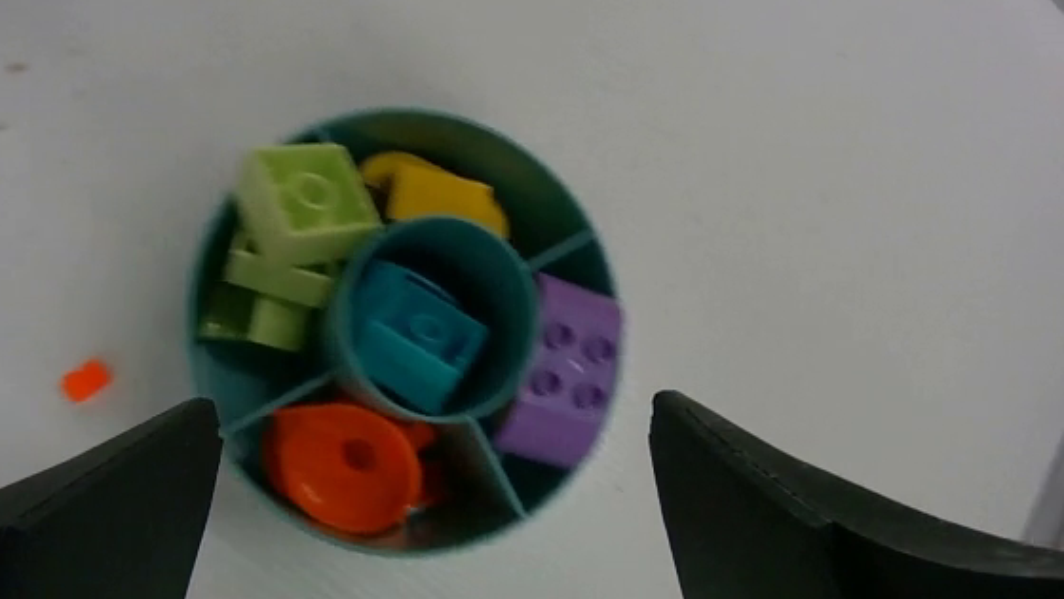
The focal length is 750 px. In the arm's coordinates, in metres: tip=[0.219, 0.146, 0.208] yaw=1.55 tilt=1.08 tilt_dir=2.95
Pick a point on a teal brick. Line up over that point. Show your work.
Teal brick: at (420, 335)
Spot straight below the gripper: (344, 429)
Offset right in the image ≈ 0.018 m
Offset up in the image ≈ 0.028 m
Image right, in the arm's axes = (cos(yaw), sin(yaw)) = (cos(1.55), sin(1.55)) = (0.021, 1.000)
Image up, in the arm's axes = (-sin(yaw), cos(yaw)) = (-1.000, 0.021)
Move = offset right × image right + offset up × image up = 0.018 × (0.021, 1.000) + 0.028 × (-1.000, 0.021) = (-0.028, 0.019) m
New position = tip + move = (0.219, 0.146) + (-0.028, 0.019) = (0.191, 0.165) m
Length of the move = √((-0.028)² + 0.019²) = 0.034 m
Already lined up (within 0.02 m)? 0.034 ≥ 0.02, so no
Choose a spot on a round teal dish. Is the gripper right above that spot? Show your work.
Round teal dish: at (200, 286)
Spot straight below the gripper: (344, 429)
Offset right in the image ≈ -0.048 m
Offset up in the image ≈ 0.043 m
Image right, in the arm's axes = (cos(yaw), sin(yaw)) = (cos(1.55), sin(1.55)) = (0.021, 1.000)
Image up, in the arm's axes = (-sin(yaw), cos(yaw)) = (-1.000, 0.021)
Move = offset right × image right + offset up × image up = -0.048 × (0.021, 1.000) + 0.043 × (-1.000, 0.021) = (-0.044, -0.047) m
New position = tip + move = (0.219, 0.146) + (-0.044, -0.047) = (0.175, 0.099) m
Length of the move = √((-0.044)² + (-0.047)²) = 0.064 m
Lined up (within 0.02 m)? 0.064 ≥ 0.02, so no
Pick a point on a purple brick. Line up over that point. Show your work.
Purple brick: at (565, 369)
Spot straight below the gripper: (344, 429)
Offset right in the image ≈ 0.066 m
Offset up in the image ≈ 0.018 m
Image right, in the arm's axes = (cos(yaw), sin(yaw)) = (cos(1.55), sin(1.55)) = (0.021, 1.000)
Image up, in the arm's axes = (-sin(yaw), cos(yaw)) = (-1.000, 0.021)
Move = offset right × image right + offset up × image up = 0.066 × (0.021, 1.000) + 0.018 × (-1.000, 0.021) = (-0.017, 0.066) m
New position = tip + move = (0.219, 0.146) + (-0.017, 0.066) = (0.202, 0.212) m
Length of the move = √((-0.017)² + 0.066²) = 0.068 m
Already lined up (within 0.02 m)? 0.068 ≥ 0.02, so no
